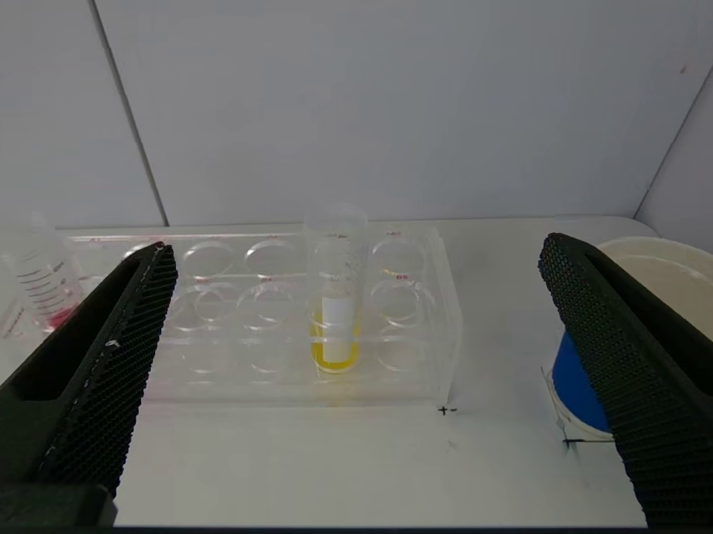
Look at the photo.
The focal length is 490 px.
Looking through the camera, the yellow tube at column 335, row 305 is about 23.5 centimetres away.
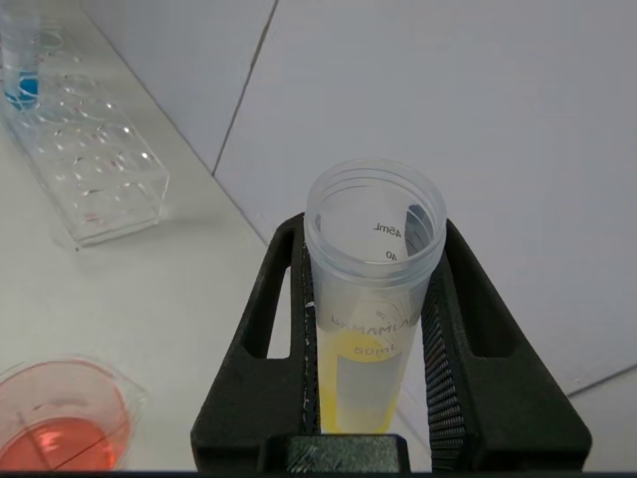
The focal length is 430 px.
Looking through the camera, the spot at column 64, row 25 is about 58.5 centimetres away.
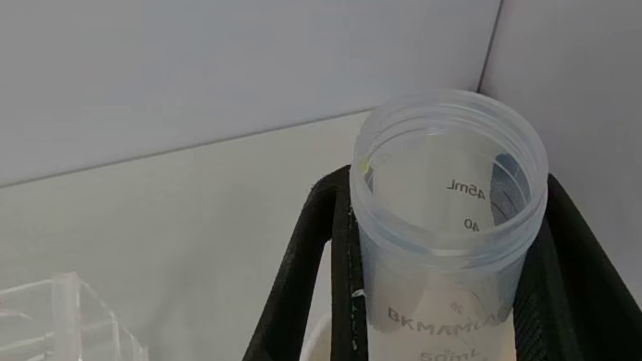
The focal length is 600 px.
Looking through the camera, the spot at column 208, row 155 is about 31.2 centimetres away.
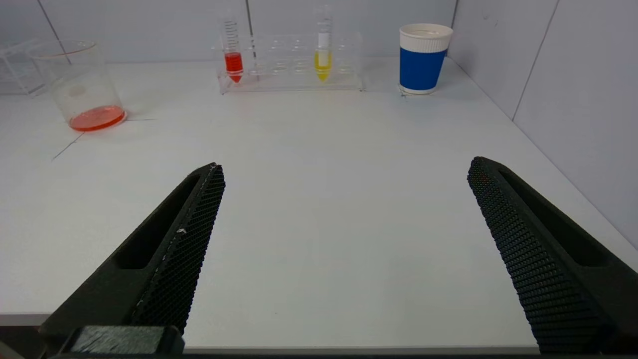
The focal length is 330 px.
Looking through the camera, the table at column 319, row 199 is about 32.6 centimetres away.
